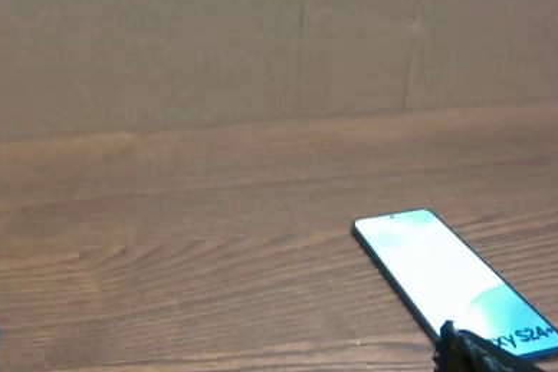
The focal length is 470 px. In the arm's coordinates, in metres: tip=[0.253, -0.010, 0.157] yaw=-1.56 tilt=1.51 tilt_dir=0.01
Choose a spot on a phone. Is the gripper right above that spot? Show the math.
Phone: at (449, 285)
Where the gripper would land: below the image
Offset right in the image ≈ 0.162 m
Offset up in the image ≈ 0.188 m
Image right, in the arm's axes = (cos(yaw), sin(yaw)) = (cos(-1.56), sin(-1.56)) = (0.011, -1.000)
Image up, in the arm's axes = (-sin(yaw), cos(yaw)) = (1.000, 0.011)
Move = offset right × image right + offset up × image up = 0.162 × (0.011, -1.000) + 0.188 × (1.000, 0.011) = (0.190, -0.160) m
Goal = tip + move = (0.253, -0.010) + (0.190, -0.160) = (0.443, -0.170) m
Length of the move = √(0.190² + (-0.160)²) = 0.248 m
Lined up (within 0.02 m)? 0.248 ≥ 0.02, so no
